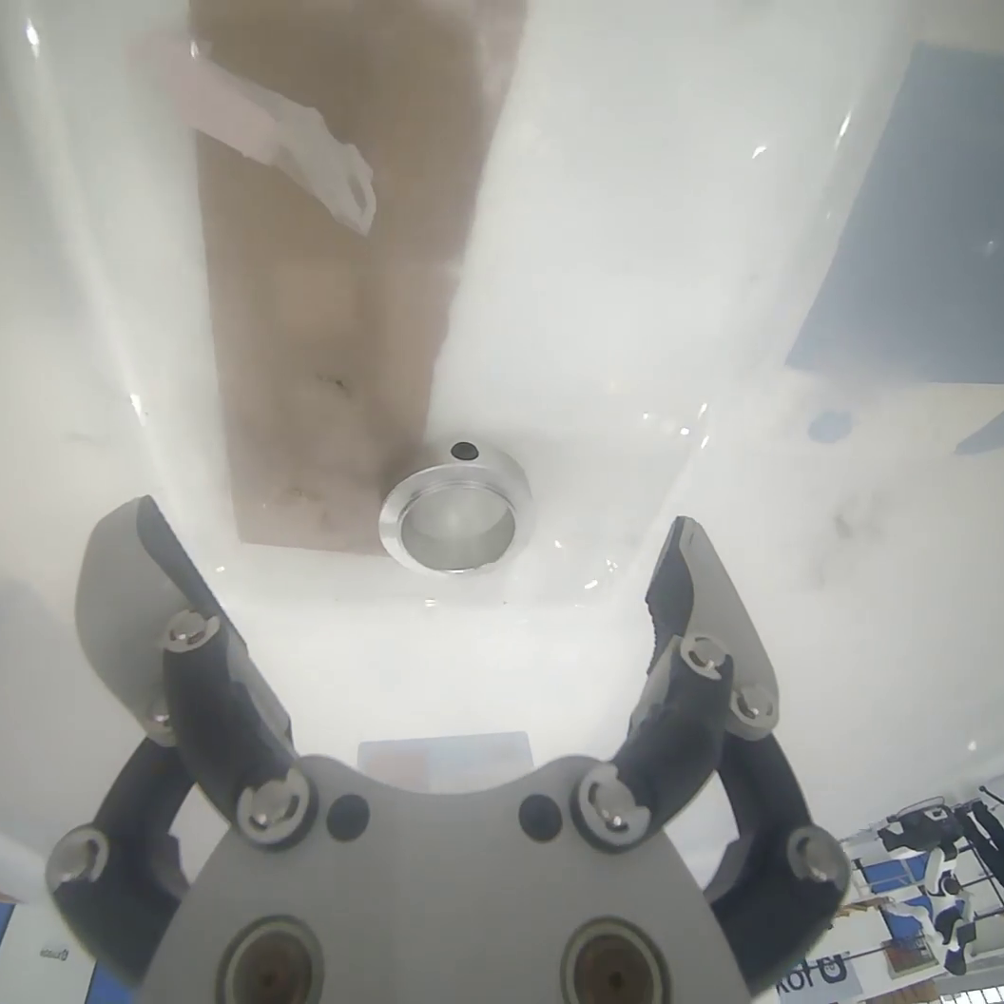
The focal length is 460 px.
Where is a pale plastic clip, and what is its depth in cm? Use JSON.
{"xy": [307, 163], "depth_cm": 9.4}
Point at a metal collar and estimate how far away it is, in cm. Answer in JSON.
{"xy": [453, 519], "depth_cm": 16.1}
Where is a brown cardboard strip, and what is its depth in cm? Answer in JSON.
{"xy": [317, 314], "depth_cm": 11.5}
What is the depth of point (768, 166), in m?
0.097
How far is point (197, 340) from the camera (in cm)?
11.8
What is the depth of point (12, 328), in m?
0.113
